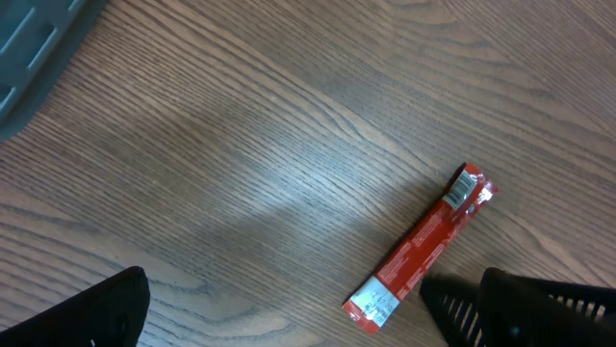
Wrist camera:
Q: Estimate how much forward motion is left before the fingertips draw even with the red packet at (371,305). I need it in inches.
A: 3.8 in.
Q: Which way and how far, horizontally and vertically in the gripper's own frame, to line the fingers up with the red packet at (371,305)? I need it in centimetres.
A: Right 4.7 cm / down 11.8 cm.
